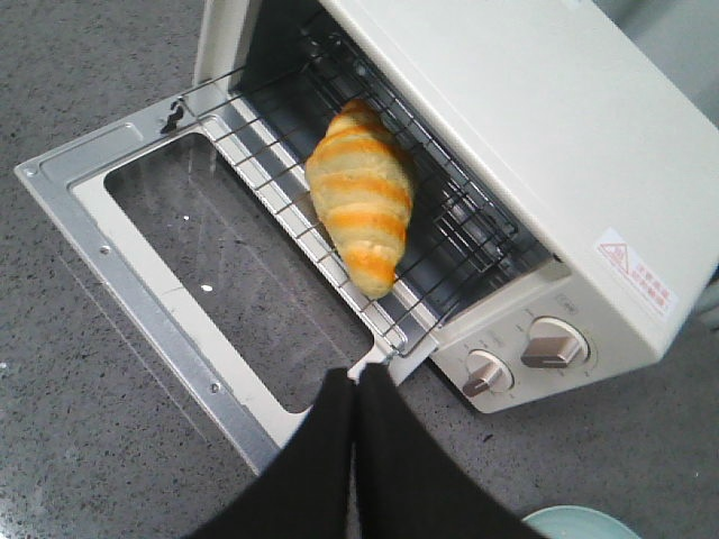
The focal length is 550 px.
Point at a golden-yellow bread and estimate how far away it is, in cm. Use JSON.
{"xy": [357, 171], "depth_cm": 37.9}
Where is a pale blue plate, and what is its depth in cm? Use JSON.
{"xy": [563, 521], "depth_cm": 43.2}
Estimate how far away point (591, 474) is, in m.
0.481
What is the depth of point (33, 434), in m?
0.342
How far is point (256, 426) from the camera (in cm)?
35.9
